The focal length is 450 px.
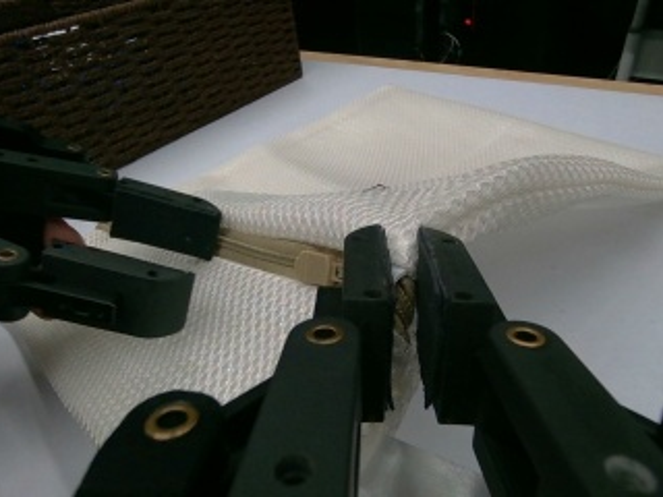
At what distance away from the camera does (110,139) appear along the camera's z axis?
1.313 feet

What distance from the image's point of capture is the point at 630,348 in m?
0.191

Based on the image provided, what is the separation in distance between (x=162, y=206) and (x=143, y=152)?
286 millimetres

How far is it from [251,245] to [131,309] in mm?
62

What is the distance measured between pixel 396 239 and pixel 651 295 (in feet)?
0.565

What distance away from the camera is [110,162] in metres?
0.406

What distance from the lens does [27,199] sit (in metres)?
0.168

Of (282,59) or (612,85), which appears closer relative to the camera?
(612,85)

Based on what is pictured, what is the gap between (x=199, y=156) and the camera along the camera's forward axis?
41.3 centimetres

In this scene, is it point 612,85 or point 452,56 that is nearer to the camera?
point 612,85

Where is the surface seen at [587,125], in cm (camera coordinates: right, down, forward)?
(21.0, -10.1, 35.5)

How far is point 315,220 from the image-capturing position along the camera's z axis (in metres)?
0.148

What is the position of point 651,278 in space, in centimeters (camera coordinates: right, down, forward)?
(16.4, 1.5, 21.9)

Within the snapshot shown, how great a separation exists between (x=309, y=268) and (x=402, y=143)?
0.240 m

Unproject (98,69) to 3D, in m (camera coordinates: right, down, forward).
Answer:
(-0.188, -0.145, 0.375)

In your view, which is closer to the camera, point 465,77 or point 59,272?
point 59,272

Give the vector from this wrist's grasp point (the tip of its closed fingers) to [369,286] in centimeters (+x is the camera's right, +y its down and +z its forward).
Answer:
(-0.9, 0.1, -2.9)

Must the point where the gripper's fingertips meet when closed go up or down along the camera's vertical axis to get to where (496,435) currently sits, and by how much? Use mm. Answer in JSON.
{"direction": "down", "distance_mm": 23}

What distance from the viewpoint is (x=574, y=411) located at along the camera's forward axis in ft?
0.172

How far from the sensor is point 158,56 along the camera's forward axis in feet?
1.339

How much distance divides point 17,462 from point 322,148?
0.278 m

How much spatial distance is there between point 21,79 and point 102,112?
0.059 meters

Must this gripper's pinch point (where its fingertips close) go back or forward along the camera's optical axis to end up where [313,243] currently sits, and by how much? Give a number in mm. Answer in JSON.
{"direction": "forward", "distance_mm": 42}

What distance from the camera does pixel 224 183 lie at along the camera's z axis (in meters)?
0.359

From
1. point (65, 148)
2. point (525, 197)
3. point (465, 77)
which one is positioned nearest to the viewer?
point (525, 197)

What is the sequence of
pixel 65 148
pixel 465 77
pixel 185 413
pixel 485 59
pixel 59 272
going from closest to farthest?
pixel 185 413
pixel 59 272
pixel 65 148
pixel 465 77
pixel 485 59

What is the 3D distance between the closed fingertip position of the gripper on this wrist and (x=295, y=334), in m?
0.045
